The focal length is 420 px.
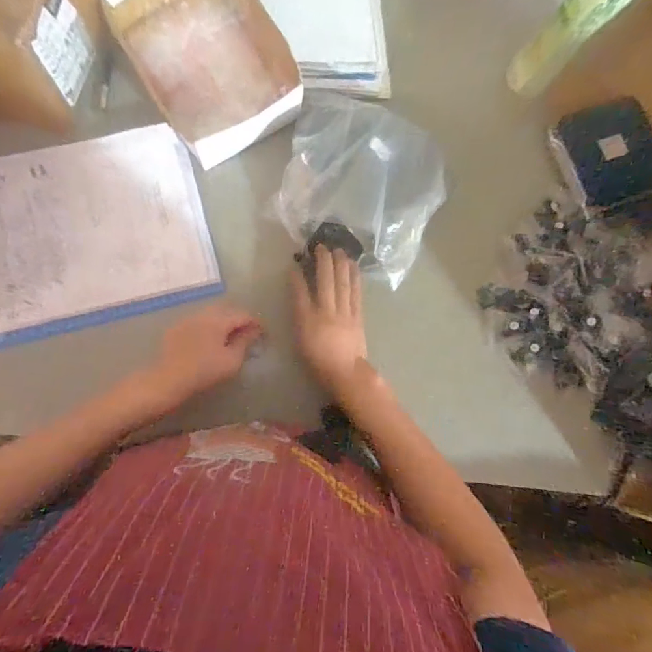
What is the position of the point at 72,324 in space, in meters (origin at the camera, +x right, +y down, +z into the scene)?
(-0.302, -0.003, 0.482)

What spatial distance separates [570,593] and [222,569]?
56.0cm

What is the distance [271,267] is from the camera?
1.744ft

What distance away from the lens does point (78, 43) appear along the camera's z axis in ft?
1.537

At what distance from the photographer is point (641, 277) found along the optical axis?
0.613m

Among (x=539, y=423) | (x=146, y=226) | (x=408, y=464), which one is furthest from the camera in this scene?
(x=539, y=423)

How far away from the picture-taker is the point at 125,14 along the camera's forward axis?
20.17 inches

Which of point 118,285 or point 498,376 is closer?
point 118,285

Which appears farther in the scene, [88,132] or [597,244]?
[597,244]

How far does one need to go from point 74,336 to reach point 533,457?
23.26 inches

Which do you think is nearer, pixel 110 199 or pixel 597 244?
pixel 110 199

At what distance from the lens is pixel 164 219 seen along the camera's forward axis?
20.20 inches

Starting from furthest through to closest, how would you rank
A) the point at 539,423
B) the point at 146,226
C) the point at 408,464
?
the point at 539,423 → the point at 146,226 → the point at 408,464

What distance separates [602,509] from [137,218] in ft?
2.352

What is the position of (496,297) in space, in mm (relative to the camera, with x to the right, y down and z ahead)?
(222, -39, 574)

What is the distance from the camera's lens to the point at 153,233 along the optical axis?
1.670ft

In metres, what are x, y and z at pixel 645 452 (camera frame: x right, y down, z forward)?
(0.399, 0.159, 0.564)

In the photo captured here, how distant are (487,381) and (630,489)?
0.220m

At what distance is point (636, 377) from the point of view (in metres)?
0.570

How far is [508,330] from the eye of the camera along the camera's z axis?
577 mm

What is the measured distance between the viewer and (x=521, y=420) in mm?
571

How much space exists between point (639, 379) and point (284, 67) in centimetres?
61.6

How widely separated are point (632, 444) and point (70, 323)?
717mm
